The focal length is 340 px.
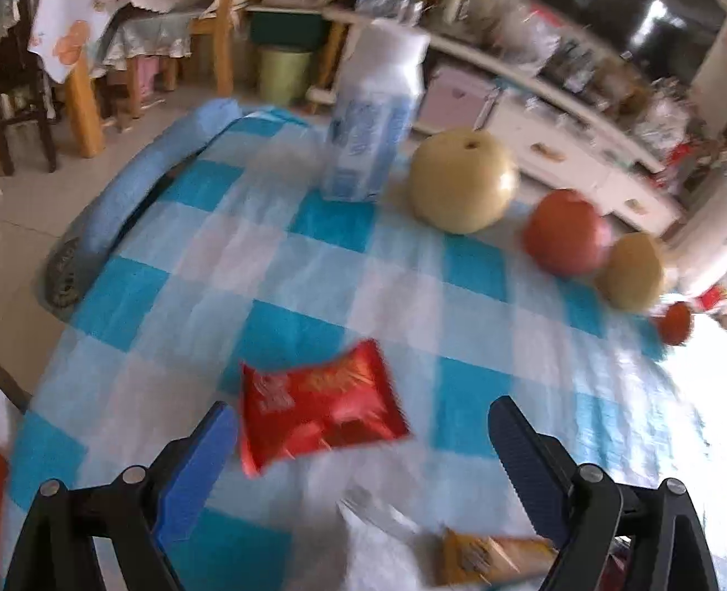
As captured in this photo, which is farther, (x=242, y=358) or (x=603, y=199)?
(x=603, y=199)

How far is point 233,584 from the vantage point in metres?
0.100

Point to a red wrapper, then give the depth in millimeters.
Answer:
(320,411), 138 millimeters

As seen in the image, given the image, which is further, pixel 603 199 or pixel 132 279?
pixel 603 199

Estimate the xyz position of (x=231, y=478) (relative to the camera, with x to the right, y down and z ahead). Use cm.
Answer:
(-6.0, 8.2, 12.9)

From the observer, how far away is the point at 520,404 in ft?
0.608

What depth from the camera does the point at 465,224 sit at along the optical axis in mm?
240

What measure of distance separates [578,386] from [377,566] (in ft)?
0.609

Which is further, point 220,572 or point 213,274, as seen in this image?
point 213,274

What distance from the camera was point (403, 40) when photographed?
15.5cm

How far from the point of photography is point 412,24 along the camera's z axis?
32.96 inches

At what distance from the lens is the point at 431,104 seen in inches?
40.30

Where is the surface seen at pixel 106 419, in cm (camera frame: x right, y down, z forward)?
(-12.8, 6.0, 12.5)

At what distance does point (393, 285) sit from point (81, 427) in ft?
0.661

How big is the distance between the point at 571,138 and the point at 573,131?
0.158ft

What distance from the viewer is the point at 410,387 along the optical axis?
17.7 cm

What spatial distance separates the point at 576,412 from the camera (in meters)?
0.191

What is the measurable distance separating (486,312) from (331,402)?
13.0 centimetres
